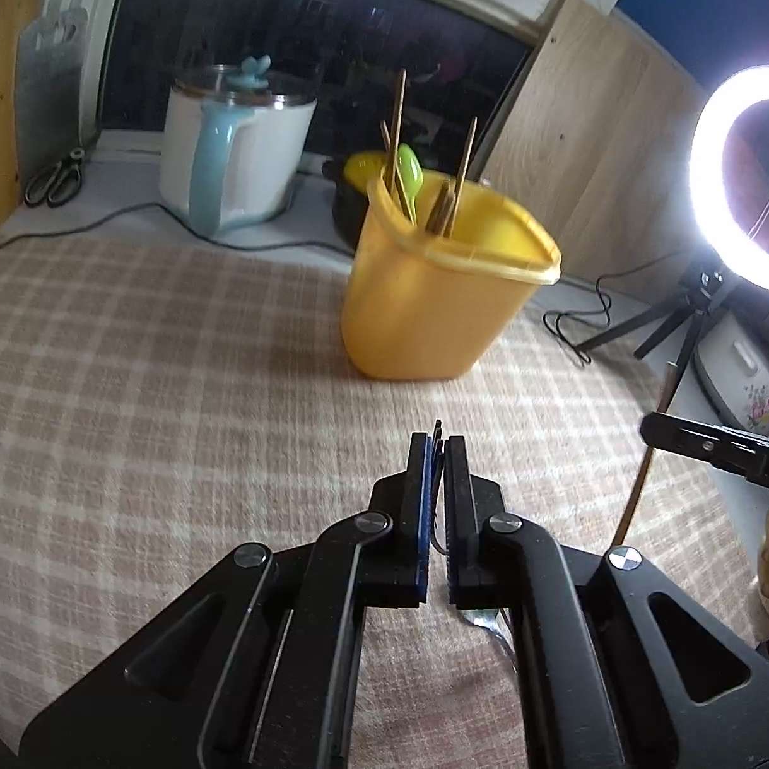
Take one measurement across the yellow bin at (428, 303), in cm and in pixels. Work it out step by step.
True size ≈ 17.2 cm
Edges: (433, 378), (473, 183)
Size in the image = sqrt((473 - 433)^2 + (378 - 183)^2) = 199 px
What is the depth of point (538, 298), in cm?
53.8
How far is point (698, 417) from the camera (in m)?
0.528
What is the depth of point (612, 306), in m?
0.653
